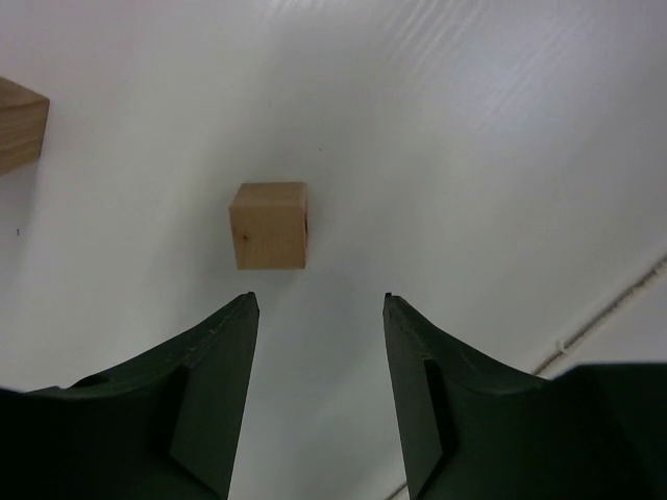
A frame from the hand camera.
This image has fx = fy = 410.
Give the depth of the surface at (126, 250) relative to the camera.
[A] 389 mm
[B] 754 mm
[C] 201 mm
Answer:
C
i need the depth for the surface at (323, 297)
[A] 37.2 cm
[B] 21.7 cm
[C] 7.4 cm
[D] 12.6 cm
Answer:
B
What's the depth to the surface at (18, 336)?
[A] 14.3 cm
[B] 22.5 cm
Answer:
B
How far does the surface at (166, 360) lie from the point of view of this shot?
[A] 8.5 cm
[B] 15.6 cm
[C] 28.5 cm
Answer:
A
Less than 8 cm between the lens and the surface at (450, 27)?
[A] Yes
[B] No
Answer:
B
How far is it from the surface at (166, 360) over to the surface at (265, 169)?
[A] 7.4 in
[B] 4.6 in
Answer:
B
